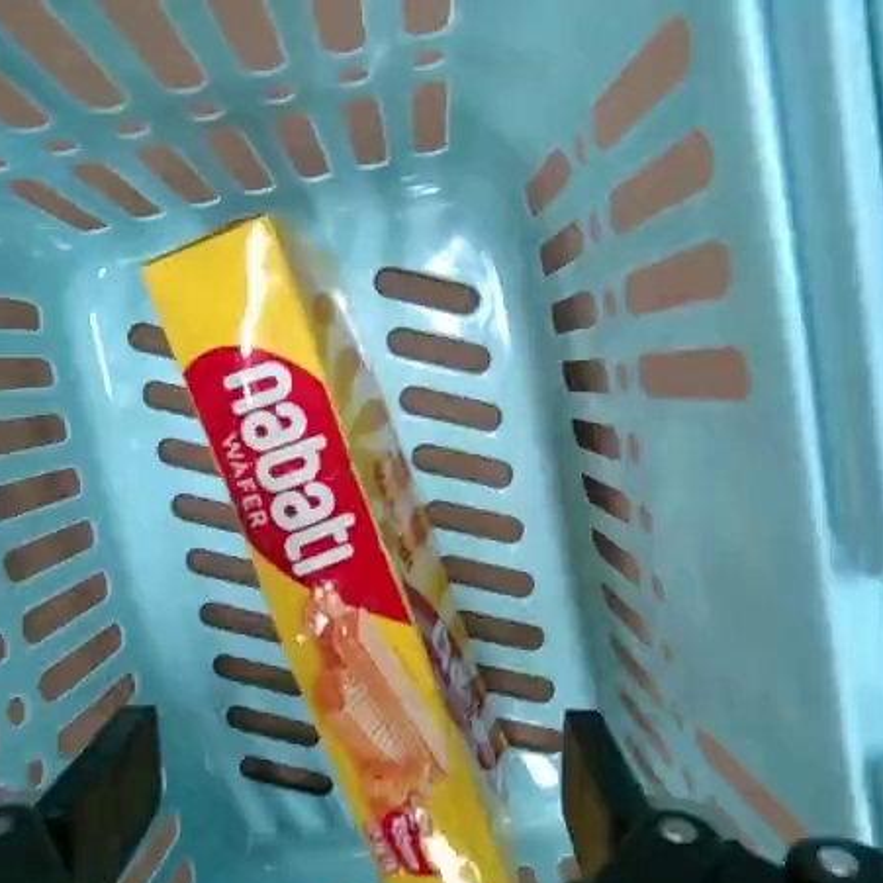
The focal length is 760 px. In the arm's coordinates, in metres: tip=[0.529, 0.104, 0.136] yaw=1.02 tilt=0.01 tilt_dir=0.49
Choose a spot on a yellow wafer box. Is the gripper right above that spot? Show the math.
Yellow wafer box: at (322, 649)
Spot straight below the gripper: (373, 653)
Gap right in the image ≈ -0.014 m
Gap up in the image ≈ 0.001 m
Image right, in the arm's axes = (cos(yaw), sin(yaw)) = (cos(1.02), sin(1.02)) = (0.523, 0.852)
Image up, in the arm's axes = (-sin(yaw), cos(yaw)) = (-0.852, 0.523)
Move = gap right · image right + gap up · image up = -0.014 · (0.523, 0.852) + 0.001 · (-0.852, 0.523) = (-0.008, -0.011) m
Goal = tip + move = (0.529, 0.104) + (-0.008, -0.011) = (0.521, 0.093) m
Distance to move = √((-0.008)² + (-0.011)²) = 0.014 m
Lined up (within 0.02 m)? 0.014 < 0.02, so yes
